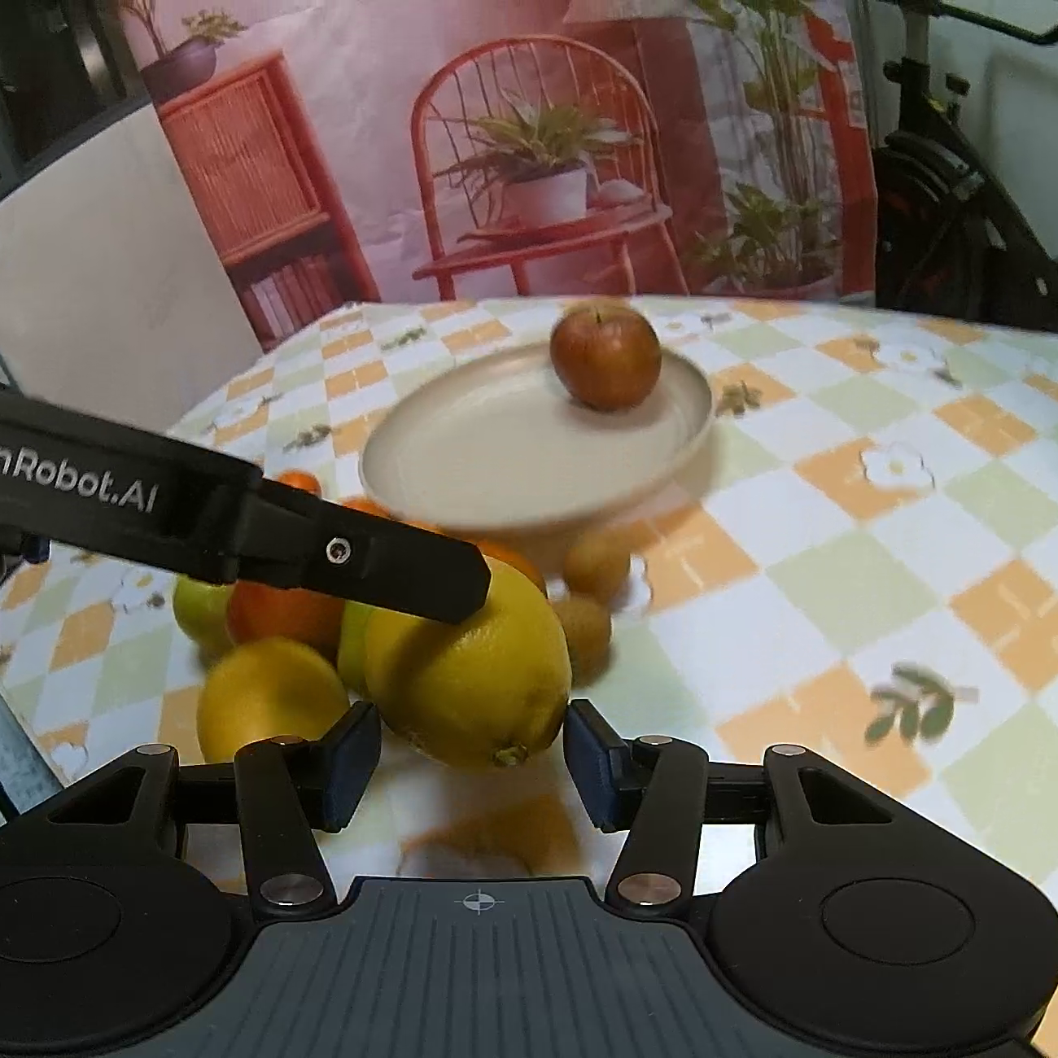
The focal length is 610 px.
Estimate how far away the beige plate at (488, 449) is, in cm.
32.3
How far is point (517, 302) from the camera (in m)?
0.551
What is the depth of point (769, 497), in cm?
25.8
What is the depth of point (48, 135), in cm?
85.9
